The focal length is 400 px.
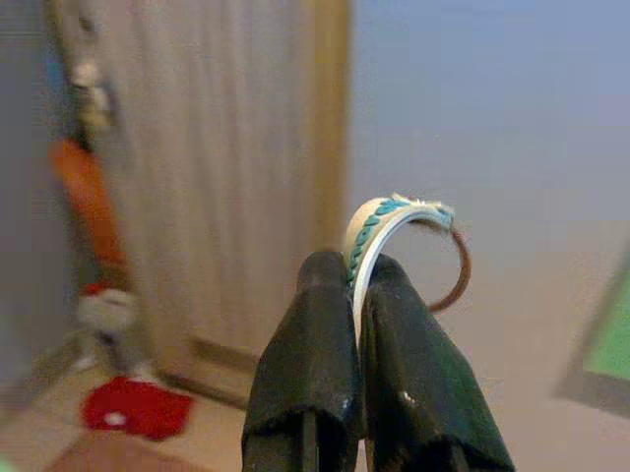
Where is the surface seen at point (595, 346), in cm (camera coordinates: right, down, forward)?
(29.0, 11.6, 41.9)

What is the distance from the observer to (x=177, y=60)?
0.600 metres

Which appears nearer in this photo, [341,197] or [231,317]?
[341,197]

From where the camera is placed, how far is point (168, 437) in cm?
86.3

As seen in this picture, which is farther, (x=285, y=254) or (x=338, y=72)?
(x=285, y=254)

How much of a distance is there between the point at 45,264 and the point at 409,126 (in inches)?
35.42

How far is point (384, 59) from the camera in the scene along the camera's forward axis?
1.199 feet

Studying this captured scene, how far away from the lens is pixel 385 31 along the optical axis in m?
0.356

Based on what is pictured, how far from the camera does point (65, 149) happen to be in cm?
85.2

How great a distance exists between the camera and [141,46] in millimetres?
608

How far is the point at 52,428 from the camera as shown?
0.868m

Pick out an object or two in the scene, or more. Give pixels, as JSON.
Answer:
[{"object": "thin ring", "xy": [456, 265]}]

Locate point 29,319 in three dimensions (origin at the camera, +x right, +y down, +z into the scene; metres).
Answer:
(-0.652, 0.185, 0.892)

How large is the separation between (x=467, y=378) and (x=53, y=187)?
1.049m

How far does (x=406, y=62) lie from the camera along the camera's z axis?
1.176 feet

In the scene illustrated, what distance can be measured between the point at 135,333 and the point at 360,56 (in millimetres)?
810

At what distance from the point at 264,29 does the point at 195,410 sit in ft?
2.632

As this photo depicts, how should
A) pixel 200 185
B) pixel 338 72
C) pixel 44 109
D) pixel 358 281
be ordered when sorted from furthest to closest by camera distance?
pixel 44 109, pixel 200 185, pixel 338 72, pixel 358 281
